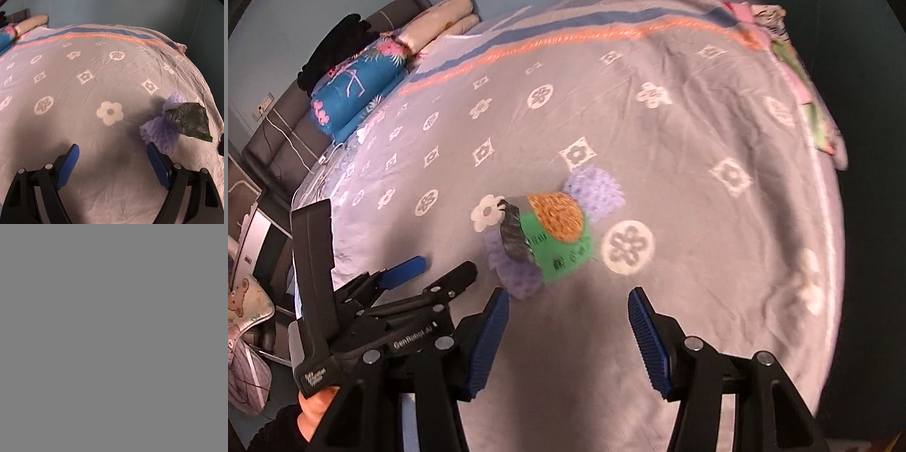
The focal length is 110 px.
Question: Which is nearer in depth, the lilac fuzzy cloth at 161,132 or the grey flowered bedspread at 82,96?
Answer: the lilac fuzzy cloth

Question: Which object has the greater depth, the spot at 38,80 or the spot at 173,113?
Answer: the spot at 38,80

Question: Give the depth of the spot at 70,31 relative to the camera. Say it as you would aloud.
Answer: forty-two centimetres

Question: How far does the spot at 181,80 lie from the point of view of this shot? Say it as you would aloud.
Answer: twenty-five centimetres

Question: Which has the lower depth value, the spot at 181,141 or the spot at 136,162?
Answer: the spot at 136,162

